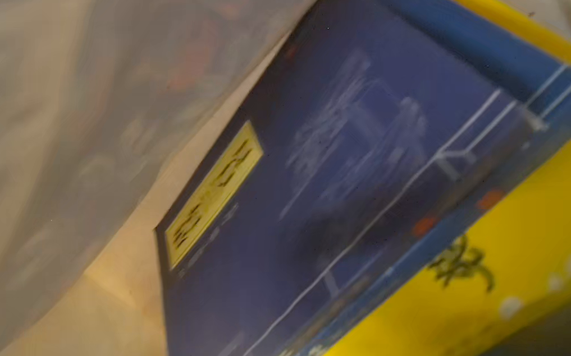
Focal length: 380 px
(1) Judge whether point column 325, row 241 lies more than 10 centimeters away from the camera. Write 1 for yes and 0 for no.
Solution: 1
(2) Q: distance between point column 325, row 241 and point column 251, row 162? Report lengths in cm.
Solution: 6.8 centimeters
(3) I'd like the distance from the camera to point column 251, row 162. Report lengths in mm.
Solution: 194 millimeters
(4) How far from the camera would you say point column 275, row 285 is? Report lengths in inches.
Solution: 6.1 inches
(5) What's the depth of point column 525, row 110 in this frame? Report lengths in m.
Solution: 0.105 meters
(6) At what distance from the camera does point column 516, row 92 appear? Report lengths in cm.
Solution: 11.1 centimeters
